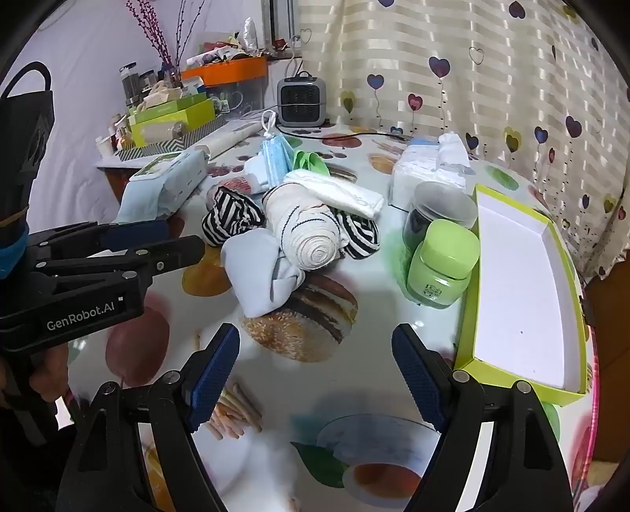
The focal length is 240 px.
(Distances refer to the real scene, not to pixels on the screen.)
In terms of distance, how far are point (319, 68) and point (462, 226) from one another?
24.47 inches

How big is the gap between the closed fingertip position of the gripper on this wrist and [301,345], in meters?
0.055

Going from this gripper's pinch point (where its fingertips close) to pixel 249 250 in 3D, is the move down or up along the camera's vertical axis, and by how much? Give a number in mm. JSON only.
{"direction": "up", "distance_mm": 47}

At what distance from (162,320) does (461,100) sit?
2.583ft

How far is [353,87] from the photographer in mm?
545

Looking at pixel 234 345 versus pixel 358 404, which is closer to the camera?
pixel 234 345

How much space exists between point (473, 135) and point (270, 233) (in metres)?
0.667

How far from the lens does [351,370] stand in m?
0.162

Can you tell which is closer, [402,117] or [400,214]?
[400,214]

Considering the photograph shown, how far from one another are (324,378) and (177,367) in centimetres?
11.7

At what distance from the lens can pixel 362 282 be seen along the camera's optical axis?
216 millimetres

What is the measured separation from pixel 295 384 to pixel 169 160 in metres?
0.345

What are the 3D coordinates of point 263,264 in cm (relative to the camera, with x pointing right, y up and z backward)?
(-3.6, 0.0, -17.2)

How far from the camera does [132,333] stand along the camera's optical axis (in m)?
0.178

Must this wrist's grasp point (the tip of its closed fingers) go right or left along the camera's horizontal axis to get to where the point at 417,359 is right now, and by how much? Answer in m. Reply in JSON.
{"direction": "right", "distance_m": 0.039}

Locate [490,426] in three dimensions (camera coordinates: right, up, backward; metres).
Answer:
(0.137, -0.125, -0.116)

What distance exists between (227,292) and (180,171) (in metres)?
0.207

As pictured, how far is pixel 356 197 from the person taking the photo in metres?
0.212

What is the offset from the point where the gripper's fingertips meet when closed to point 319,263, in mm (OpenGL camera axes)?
(3, 37, -45)

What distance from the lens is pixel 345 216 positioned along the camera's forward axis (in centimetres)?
22.5

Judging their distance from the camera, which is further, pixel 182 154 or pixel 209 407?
pixel 182 154

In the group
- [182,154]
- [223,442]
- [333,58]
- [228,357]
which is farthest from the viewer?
[333,58]

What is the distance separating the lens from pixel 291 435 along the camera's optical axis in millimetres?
130

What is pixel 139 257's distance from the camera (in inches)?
3.83

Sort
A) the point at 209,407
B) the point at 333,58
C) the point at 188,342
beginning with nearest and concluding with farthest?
the point at 209,407 → the point at 188,342 → the point at 333,58

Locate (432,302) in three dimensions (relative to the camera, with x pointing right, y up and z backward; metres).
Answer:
(0.101, -0.033, -0.188)

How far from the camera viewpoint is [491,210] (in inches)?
11.38
